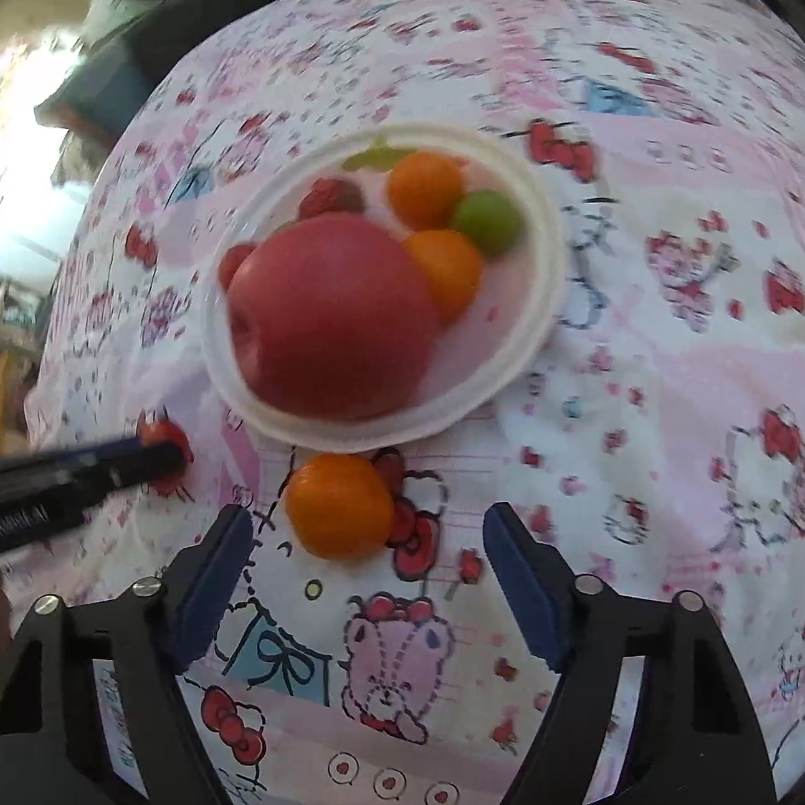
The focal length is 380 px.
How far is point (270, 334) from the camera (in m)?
0.120
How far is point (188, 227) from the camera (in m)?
0.262
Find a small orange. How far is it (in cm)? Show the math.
Location: (338, 506)
Endpoints: (314, 456), (364, 557)
Size in pixels = √((364 − 314)² + (557 − 456)²) = 113 px
Physical size ≈ 4.4 cm
Depth = focal length × physical size / size in pixels = 380 × 4.4 / 113 = 14.8 cm
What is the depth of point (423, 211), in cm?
16.6
